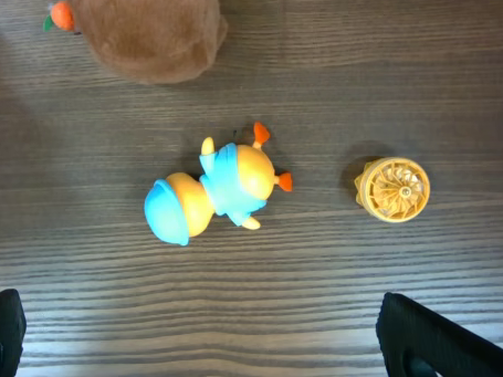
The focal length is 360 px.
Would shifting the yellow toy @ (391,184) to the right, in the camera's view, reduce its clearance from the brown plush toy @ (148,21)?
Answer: no
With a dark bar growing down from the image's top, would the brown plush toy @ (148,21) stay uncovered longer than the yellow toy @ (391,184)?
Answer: no
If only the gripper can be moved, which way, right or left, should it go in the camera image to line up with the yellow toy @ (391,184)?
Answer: right
